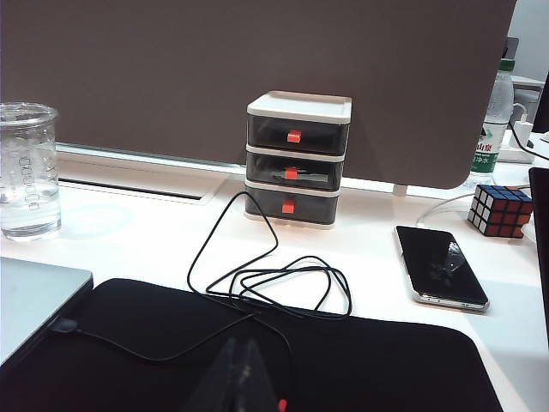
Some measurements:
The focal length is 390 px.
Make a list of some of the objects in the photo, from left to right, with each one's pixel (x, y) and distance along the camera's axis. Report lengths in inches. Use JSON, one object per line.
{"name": "clear measuring cup", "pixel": [30, 206], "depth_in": 17.7}
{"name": "silver laptop", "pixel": [33, 294], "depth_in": 13.5}
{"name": "black cable", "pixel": [238, 284], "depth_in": 16.1}
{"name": "small drawer organizer", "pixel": [296, 145], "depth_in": 19.6}
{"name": "black mat", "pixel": [352, 364], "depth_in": 12.4}
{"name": "black smartphone", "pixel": [439, 273], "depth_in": 17.2}
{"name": "rubik's cube", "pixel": [496, 210], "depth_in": 21.0}
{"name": "plastic water bottle", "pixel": [498, 113], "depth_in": 28.6}

